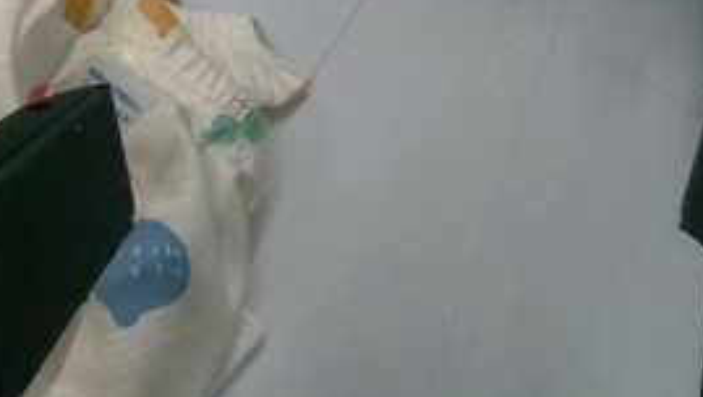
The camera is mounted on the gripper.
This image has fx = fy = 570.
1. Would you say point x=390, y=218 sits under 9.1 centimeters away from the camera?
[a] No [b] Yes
[a]
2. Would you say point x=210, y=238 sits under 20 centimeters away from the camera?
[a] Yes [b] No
[a]
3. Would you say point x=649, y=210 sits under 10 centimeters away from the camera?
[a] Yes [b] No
[b]
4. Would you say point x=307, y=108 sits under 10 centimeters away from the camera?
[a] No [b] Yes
[a]
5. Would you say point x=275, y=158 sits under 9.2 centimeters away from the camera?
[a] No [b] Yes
[a]
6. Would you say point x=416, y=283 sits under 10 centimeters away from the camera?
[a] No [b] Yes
[a]
